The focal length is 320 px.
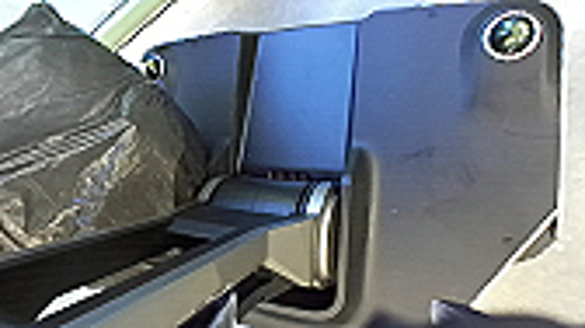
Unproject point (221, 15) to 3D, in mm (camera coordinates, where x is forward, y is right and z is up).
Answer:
(824, -184, 388)

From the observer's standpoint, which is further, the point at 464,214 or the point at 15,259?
the point at 464,214

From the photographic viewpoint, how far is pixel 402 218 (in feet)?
1.247

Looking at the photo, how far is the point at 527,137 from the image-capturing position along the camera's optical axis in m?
0.347

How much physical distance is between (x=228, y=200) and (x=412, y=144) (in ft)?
0.772

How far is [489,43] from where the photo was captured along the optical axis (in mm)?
362

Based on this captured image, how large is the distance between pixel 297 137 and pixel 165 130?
0.664ft

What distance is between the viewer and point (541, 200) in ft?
1.123

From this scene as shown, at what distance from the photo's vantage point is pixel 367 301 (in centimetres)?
37.4

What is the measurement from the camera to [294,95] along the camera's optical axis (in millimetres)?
500

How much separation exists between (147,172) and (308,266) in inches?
7.49

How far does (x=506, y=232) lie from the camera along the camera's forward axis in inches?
13.77

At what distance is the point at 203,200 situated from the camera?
1.240 ft

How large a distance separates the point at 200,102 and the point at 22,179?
29.0 cm

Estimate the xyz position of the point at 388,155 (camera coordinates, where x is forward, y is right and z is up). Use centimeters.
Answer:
(39.9, 12.2, 1.1)

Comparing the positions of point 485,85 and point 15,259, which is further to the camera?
point 485,85

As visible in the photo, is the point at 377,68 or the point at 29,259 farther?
the point at 377,68

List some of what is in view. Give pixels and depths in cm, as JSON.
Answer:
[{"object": "bag", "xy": [78, 144], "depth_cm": 28.6}]
